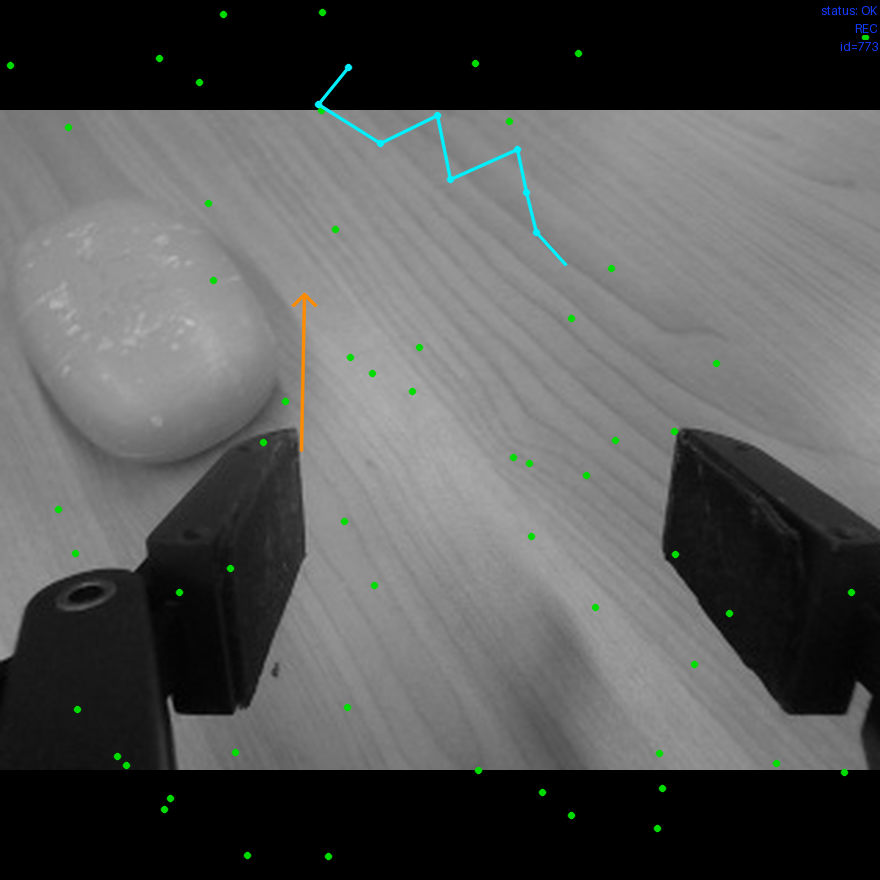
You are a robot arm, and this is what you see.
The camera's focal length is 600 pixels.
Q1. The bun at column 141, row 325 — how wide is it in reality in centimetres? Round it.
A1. Best guess: 6 cm.

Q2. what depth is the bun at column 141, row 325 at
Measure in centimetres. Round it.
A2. 15 cm.

